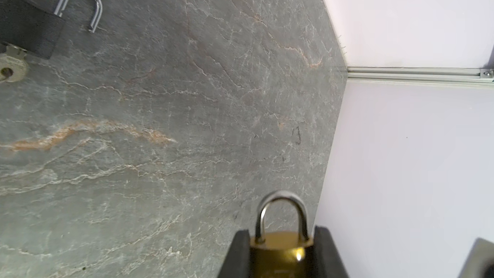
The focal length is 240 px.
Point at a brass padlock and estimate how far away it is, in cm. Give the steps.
Position in the image: (280, 250)
Opposite edges: (251, 253), (312, 253)
Apparent span = 312 - 251 = 61 px
True span ~ 2.1 cm
Depth = focal length * true span / apparent span = 240 * 2.1 / 61 = 8.3 cm
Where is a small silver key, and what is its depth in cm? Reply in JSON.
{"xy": [7, 64], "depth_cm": 14.8}
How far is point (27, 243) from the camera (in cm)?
16.8
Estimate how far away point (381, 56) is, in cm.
73.7
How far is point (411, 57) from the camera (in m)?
0.70
